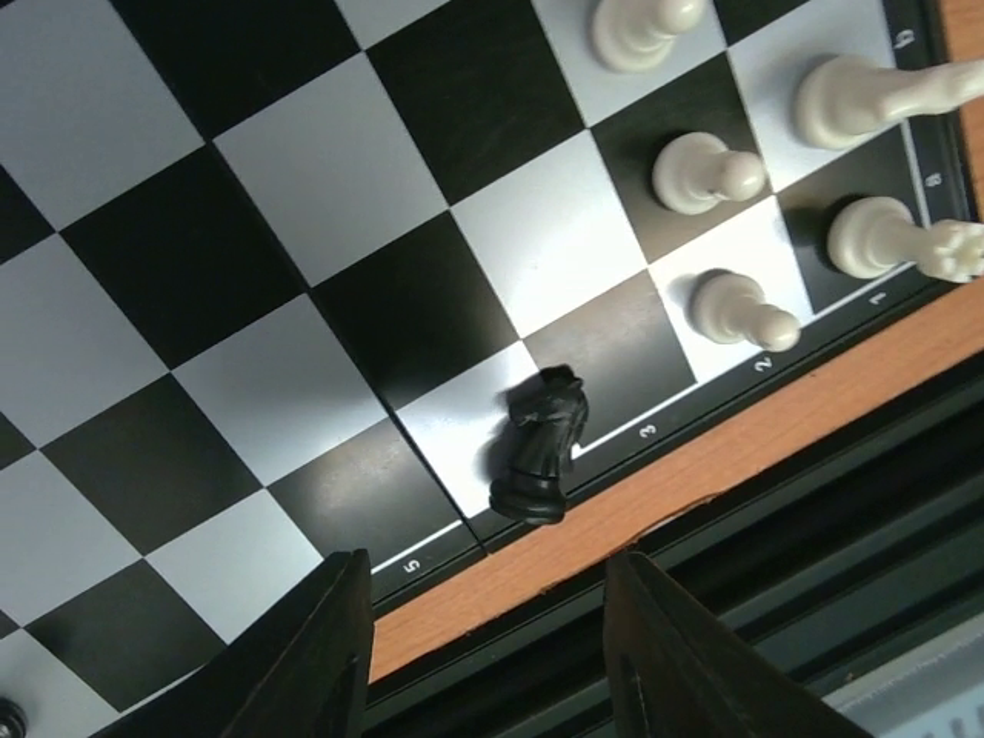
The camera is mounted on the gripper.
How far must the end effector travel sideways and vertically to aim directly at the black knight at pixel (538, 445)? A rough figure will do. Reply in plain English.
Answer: Shift it 1 cm right and 0 cm up.
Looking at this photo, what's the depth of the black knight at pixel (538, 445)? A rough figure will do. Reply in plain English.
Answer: That's 13 cm.
